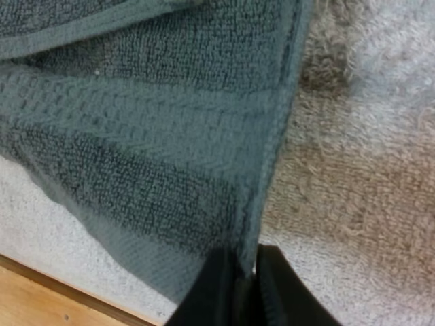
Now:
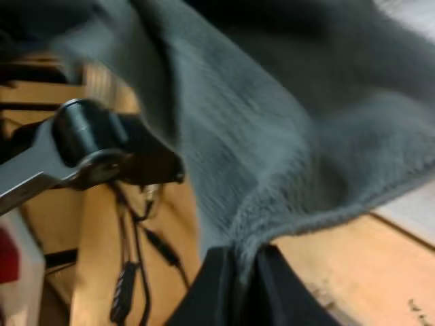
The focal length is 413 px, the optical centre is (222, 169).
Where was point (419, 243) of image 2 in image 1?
out of view
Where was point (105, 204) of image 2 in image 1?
out of view
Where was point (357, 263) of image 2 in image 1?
out of view
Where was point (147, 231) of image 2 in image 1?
out of view
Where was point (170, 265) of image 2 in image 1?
out of view
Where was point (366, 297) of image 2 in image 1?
out of view
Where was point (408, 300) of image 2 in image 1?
out of view
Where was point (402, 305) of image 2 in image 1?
out of view
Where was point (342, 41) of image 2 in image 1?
out of view
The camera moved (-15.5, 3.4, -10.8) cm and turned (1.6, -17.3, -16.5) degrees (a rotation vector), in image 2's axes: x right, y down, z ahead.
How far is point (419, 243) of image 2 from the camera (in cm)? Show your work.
In image 1: out of view, so can't triangulate
Depth ≈ 32.4 cm
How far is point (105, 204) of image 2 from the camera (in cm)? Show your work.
In image 1: out of view, so can't triangulate
Depth ≈ 71.2 cm
